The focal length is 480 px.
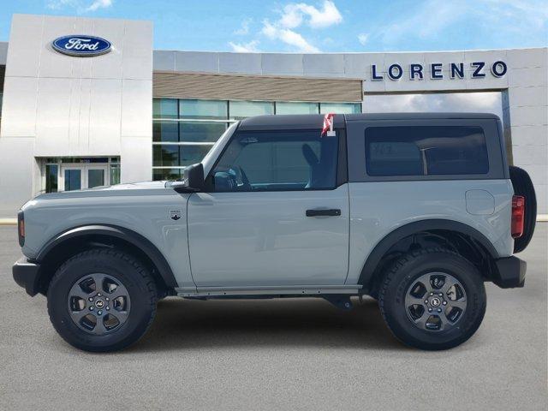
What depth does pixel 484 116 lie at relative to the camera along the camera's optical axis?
4.25m

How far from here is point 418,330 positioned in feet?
13.3

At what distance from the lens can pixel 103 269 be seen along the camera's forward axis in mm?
4020

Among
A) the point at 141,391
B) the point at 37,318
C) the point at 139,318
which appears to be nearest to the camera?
the point at 141,391

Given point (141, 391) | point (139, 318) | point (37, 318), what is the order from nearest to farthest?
point (141, 391), point (139, 318), point (37, 318)

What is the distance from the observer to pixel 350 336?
4.47 m

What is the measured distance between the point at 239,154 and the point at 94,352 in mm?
2074

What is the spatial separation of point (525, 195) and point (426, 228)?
3.78 ft

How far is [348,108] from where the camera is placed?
84.4 feet

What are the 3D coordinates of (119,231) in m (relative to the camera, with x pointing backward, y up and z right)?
(-4.05, -0.22, -1.29)

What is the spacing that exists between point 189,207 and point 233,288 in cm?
78

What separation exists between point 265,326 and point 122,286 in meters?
1.51

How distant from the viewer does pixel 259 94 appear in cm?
2511

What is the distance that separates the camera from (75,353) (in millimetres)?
4094

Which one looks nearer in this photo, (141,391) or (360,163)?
(141,391)

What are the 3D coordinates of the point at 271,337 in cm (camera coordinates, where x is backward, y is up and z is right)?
(-447, -122, -2)

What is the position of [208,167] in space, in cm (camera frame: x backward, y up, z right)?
(-418, 33, -56)

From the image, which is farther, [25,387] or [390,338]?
[390,338]

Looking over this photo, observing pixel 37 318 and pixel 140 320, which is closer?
pixel 140 320

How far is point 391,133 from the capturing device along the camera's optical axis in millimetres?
4223

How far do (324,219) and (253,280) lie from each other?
2.59 feet

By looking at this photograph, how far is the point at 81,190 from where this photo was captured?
430cm

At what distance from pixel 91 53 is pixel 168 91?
12.8 ft
